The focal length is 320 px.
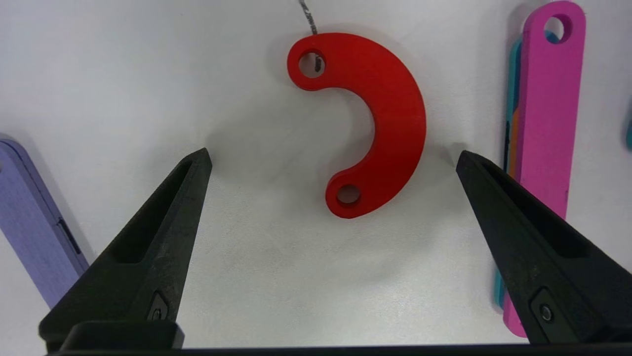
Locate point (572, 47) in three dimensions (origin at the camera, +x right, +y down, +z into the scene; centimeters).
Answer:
(9.0, -4.4, 10.9)

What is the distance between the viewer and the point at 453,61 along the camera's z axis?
12.1 cm

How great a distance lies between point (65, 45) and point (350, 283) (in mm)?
145

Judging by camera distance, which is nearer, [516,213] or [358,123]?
[516,213]

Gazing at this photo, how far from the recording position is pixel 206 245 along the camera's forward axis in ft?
0.439

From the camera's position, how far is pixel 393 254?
0.136 meters

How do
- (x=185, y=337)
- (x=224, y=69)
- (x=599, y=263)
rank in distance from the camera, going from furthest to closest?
(x=185, y=337), (x=224, y=69), (x=599, y=263)

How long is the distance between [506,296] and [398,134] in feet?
0.274

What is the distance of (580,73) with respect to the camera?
0.363 ft

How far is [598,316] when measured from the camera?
2.39 inches

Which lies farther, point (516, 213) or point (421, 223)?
point (421, 223)

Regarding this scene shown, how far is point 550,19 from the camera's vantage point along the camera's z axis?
0.377 feet

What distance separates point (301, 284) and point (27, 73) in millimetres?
134

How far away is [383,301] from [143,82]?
0.438 feet

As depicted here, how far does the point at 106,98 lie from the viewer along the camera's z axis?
4.74 inches

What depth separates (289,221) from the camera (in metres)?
0.132

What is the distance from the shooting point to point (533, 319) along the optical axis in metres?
0.080

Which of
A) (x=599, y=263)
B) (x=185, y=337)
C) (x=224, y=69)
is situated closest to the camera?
(x=599, y=263)

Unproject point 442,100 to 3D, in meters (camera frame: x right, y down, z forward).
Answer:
(0.051, -0.029, 0.124)

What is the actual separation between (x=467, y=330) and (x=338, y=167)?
9.7cm

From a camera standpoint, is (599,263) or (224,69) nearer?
(599,263)

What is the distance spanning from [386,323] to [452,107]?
0.097m

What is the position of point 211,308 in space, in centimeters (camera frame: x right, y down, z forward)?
(-4.5, 5.9, 14.0)
